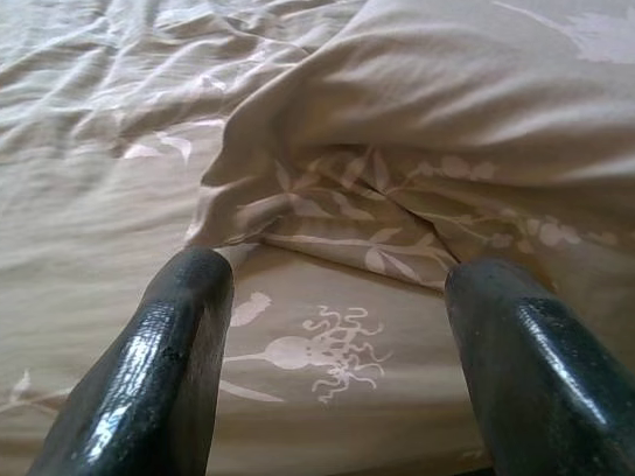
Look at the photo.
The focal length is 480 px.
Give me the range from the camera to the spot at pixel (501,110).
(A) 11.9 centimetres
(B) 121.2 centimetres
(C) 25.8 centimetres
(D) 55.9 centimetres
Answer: C
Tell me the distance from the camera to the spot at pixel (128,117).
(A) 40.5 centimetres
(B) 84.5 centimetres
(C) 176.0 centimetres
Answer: A
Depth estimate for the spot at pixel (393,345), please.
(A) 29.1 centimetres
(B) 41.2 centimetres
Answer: A
